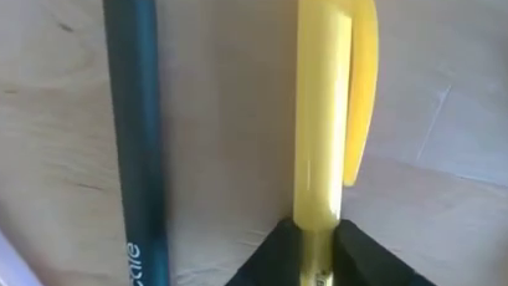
In the camera image, which one lacks the other on its right side: the black pen located at 138,141 or the yellow pen located at 324,128?
The yellow pen
Looking at this photo directly, which side of the picture is the black pen located at 138,141 on, left or right?
Left
